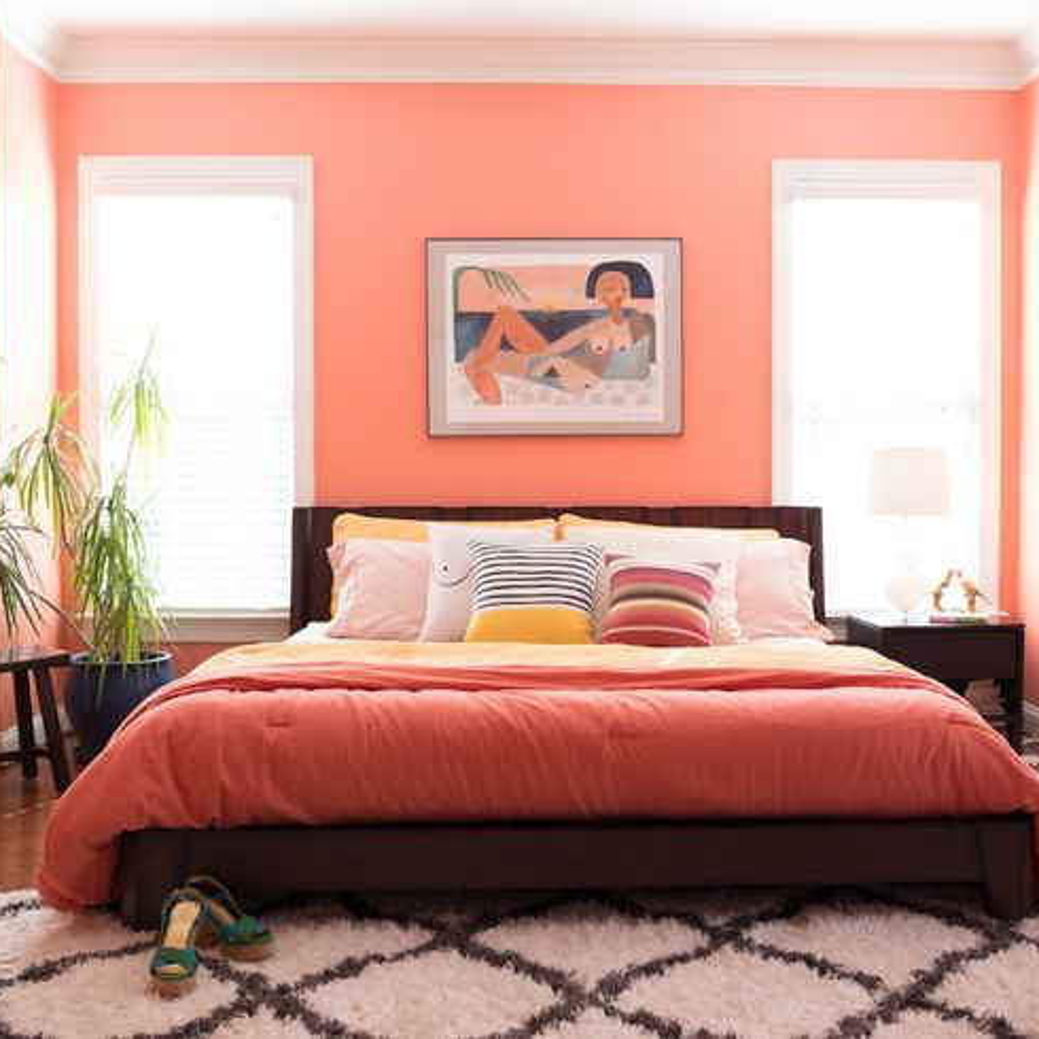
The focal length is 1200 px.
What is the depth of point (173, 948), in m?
2.48
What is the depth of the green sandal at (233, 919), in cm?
262.7
